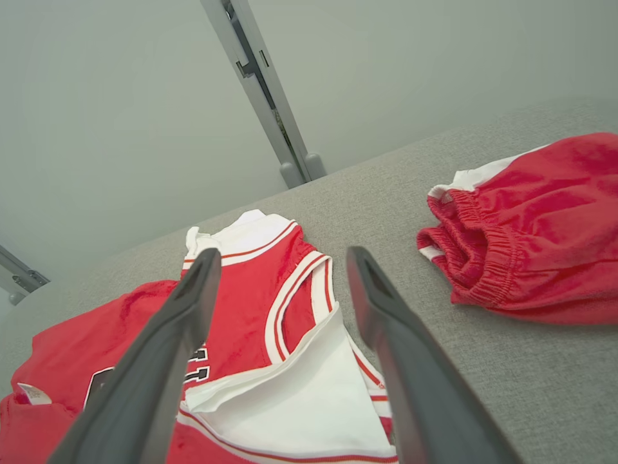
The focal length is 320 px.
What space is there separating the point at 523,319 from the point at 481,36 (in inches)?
25.76

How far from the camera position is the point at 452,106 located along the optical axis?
0.76 meters

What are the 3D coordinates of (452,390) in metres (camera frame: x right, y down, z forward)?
(0.028, 0.031, 0.066)

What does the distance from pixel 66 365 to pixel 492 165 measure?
0.51 m

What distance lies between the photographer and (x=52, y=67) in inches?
25.13

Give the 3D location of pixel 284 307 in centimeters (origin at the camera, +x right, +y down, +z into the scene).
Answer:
(-2.4, 7.2, 30.3)

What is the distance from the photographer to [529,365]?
8.68 inches

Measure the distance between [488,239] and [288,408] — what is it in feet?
0.60

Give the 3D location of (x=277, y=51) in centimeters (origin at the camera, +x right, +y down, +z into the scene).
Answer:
(-6.8, -38.5, 66.7)

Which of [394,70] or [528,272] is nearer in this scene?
[528,272]

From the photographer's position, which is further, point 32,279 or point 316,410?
point 32,279

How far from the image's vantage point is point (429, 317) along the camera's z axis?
0.859 feet

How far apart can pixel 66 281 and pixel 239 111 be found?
521 mm

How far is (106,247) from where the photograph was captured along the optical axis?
97.3cm

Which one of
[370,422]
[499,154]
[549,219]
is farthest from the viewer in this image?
[499,154]

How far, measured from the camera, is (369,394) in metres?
0.23

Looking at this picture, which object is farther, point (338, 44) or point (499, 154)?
point (338, 44)

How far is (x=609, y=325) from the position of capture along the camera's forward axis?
220 mm

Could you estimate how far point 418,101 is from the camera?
74.7 cm

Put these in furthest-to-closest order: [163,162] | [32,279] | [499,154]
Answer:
[32,279], [163,162], [499,154]

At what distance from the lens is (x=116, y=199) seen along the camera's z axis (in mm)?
864

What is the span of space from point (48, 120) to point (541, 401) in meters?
1.01

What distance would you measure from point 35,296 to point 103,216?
389 mm
